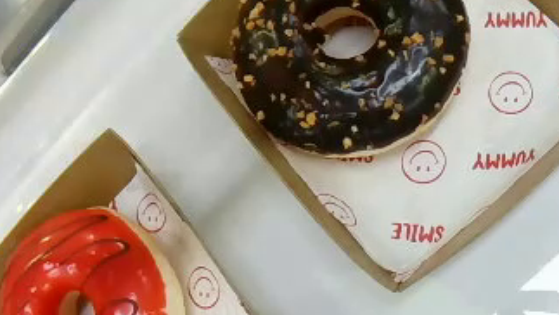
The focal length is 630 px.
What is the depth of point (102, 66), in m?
0.29
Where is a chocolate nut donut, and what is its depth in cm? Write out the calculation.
Location: (324, 104)
Edges: (233, 60), (468, 27)
Span in pixels = √((468 − 233)² + (60 − 27)²) = 237 px
True span ≈ 9.0 cm
Distance = focal length × true span / span in pixels = 630 × 9.0 / 237 = 23.9 cm
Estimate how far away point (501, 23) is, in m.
0.24
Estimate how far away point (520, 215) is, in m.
0.23
